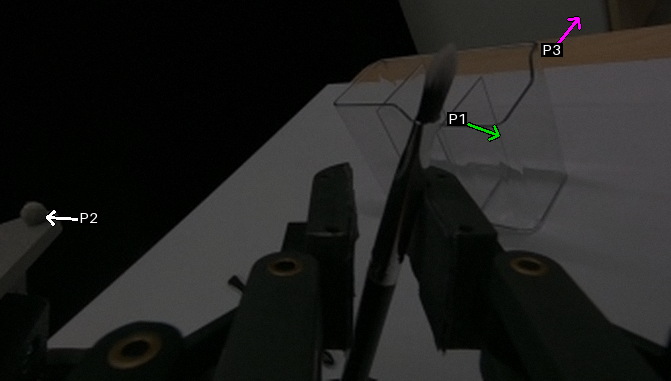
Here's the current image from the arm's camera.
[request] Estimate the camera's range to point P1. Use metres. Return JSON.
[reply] {"answer_m": 0.222}
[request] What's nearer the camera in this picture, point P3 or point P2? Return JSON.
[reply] {"answer": "point P2"}
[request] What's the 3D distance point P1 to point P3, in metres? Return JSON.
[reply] {"answer_m": 1.374}
